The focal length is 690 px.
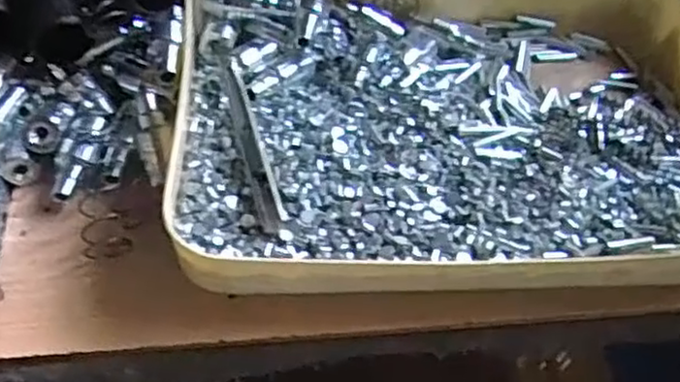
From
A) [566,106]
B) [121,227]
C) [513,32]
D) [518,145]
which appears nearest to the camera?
[121,227]

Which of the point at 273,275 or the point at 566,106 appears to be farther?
the point at 566,106

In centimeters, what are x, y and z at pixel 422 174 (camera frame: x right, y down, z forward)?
(4.4, -0.9, 36.3)

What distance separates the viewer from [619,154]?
39.9 centimetres

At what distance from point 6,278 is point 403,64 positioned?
0.835 ft

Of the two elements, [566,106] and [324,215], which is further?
[566,106]

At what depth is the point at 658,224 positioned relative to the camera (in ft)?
1.176

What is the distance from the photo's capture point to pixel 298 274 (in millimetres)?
317

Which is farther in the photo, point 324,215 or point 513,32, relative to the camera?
point 513,32

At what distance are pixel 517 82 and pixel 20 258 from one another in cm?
31.1

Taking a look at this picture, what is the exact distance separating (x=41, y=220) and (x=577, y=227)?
0.912ft

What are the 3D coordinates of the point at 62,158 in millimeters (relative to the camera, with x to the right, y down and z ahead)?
(-149, -17, 369)

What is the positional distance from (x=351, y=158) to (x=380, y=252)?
0.206ft

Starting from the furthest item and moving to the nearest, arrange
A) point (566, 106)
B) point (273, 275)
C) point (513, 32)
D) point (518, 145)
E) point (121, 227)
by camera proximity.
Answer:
point (513, 32) > point (566, 106) > point (518, 145) > point (121, 227) > point (273, 275)

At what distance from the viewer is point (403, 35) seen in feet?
1.451

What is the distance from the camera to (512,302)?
0.345m

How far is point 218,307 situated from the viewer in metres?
0.339

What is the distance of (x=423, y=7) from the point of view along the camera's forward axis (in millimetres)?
453

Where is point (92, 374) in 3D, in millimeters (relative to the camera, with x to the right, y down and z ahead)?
(-117, 87, 326)

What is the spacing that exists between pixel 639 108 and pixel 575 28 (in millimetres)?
84

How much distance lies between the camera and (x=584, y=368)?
785 mm

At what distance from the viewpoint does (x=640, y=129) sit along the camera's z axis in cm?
41.6

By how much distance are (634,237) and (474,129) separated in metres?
0.107
